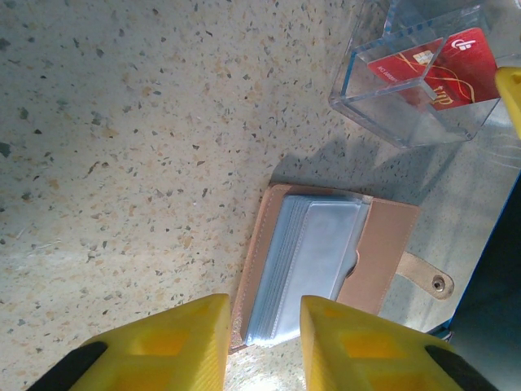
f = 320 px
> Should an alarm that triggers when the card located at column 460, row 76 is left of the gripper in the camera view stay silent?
yes
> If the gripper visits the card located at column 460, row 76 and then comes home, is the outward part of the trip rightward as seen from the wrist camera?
yes
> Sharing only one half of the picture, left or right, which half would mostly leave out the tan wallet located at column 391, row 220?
left
